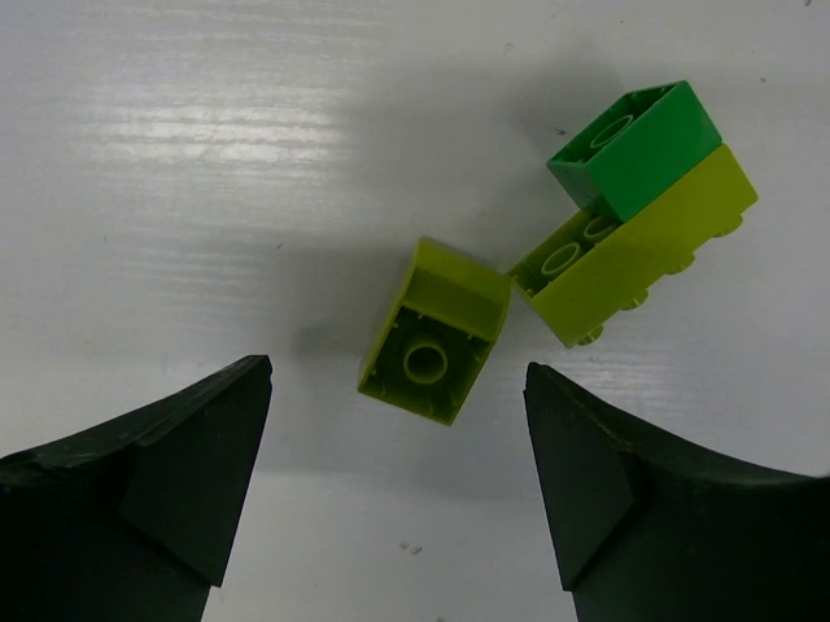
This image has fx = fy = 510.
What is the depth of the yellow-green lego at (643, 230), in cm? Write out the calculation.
Physical size ~ 6.3 cm
Edges: (539, 313), (735, 159)
Apparent size = sqrt((735 - 539)**2 + (313 - 159)**2) = 249 px
Distance from the camera = focal length * physical size / apparent size = 510 * 6.3 / 249 = 12.9 cm
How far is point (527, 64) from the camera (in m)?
0.15
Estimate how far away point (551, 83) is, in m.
0.15
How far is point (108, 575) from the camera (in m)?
0.07
